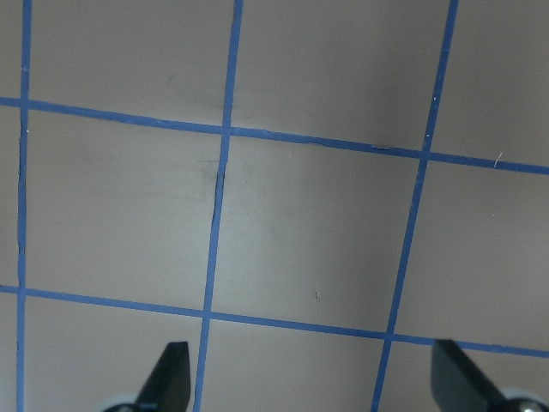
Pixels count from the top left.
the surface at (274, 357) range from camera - 52.7 centimetres
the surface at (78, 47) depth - 45.8 centimetres
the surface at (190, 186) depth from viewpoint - 48.7 centimetres
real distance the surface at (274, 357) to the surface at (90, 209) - 30.3 centimetres
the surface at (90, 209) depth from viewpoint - 49.3 centimetres
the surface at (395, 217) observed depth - 49.2 centimetres
